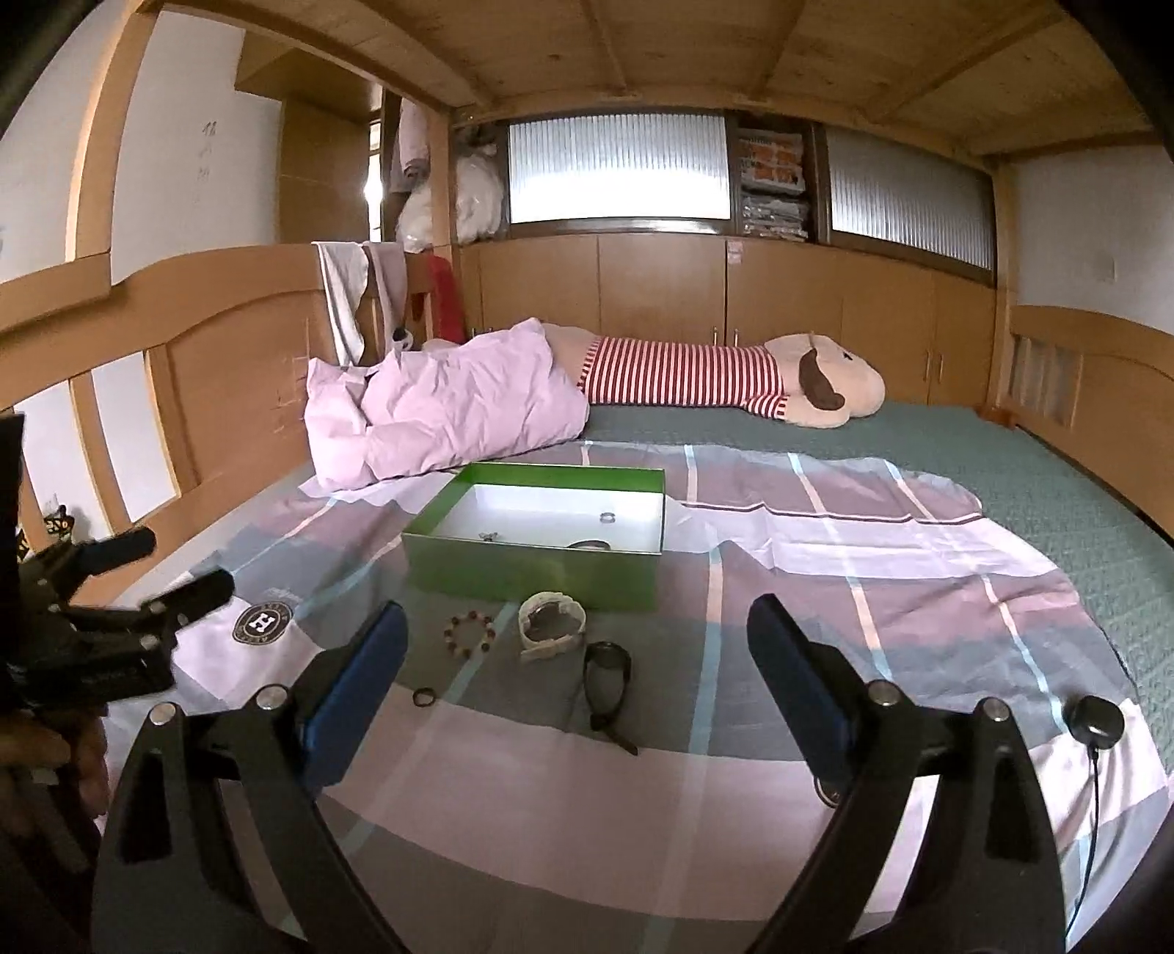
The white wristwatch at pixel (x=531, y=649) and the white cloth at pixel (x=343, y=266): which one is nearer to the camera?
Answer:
white wristwatch
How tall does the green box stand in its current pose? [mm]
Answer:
70
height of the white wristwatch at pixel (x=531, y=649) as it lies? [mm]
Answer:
32
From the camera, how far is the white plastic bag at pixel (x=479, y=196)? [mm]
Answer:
1198
